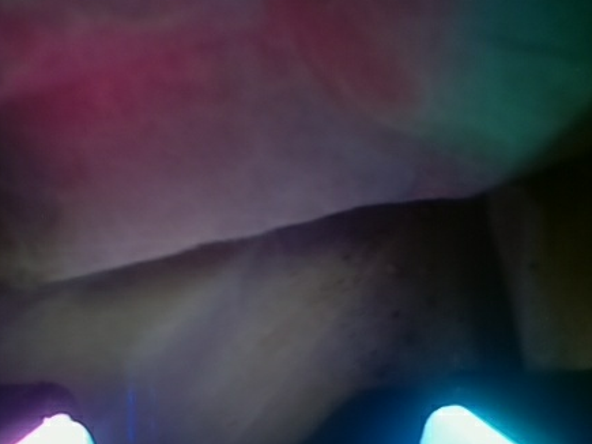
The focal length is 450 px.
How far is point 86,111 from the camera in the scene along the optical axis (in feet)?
0.28

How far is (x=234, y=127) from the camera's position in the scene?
0.09 m

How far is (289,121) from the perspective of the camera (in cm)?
8.9

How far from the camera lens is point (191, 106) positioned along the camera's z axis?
8.7cm

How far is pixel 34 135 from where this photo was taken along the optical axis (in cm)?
8.3

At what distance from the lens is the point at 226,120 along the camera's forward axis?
8.7 cm

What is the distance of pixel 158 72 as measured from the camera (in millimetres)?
86

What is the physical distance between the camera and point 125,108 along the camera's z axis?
85 mm

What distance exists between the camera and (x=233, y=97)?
3.45 inches
